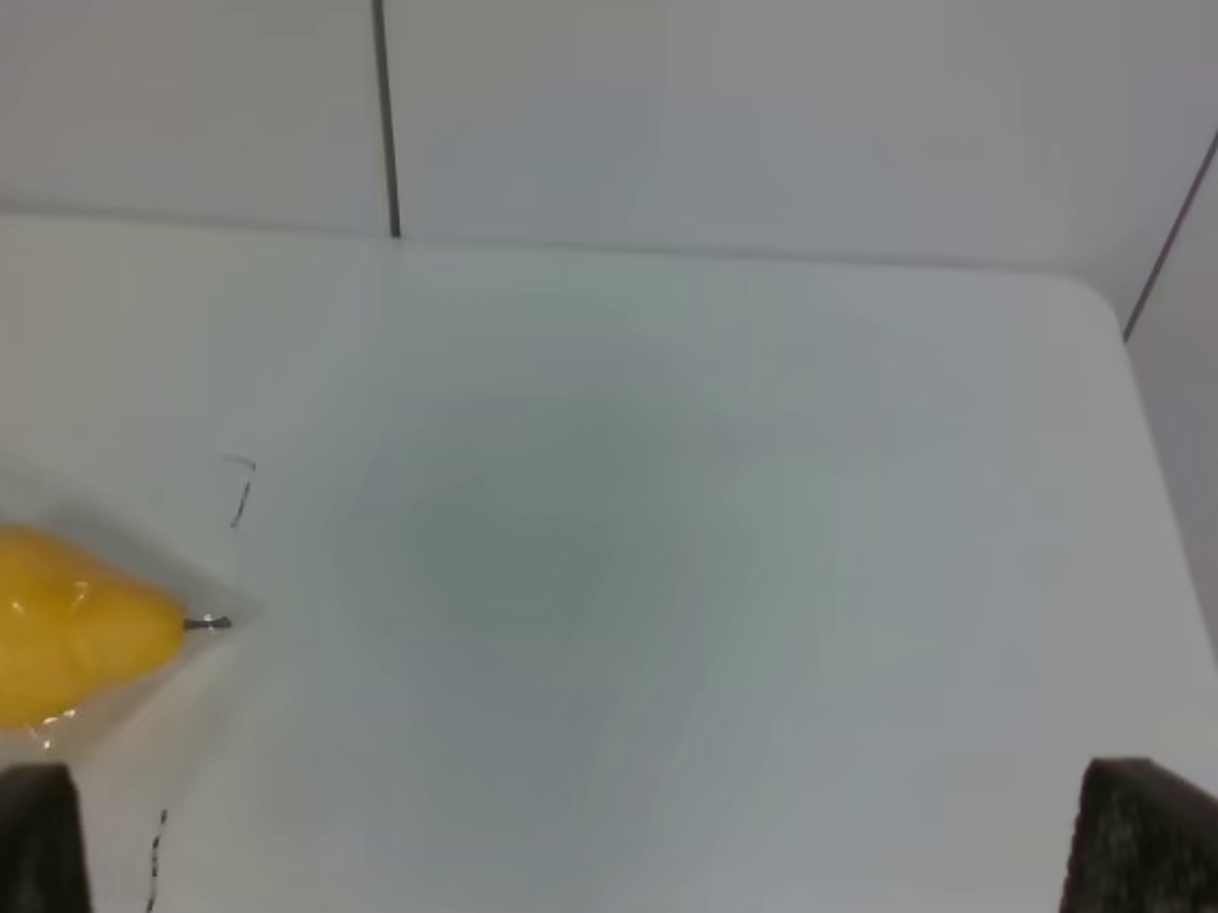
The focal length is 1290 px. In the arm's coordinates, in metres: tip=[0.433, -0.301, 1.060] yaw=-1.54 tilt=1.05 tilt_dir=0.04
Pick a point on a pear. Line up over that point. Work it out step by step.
Pear: pixel (37, 621)
Spot straight below the gripper: below the picture
Gap right in the picture ≈ -0.188 m
Gap up in the picture ≈ 0.211 m
Picture right, in the arm's axes = (cos(yaw), sin(yaw)) = (cos(-1.54), sin(-1.54)) = (0.031, -1.000)
Picture up, in the arm's axes = (-sin(yaw), cos(yaw)) = (1.000, 0.031)
Move = gap right × picture right + gap up × picture up = -0.188 × (0.031, -1.000) + 0.211 × (1.000, 0.031) = (0.205, 0.195) m
Goal = tip + move = (0.433, -0.301) + (0.205, 0.195) = (0.638, -0.106) m
Length of the move = √(0.205² + 0.195²) = 0.283 m
Lined up already (within 0.02 m)? 0.283 ≥ 0.02, so no
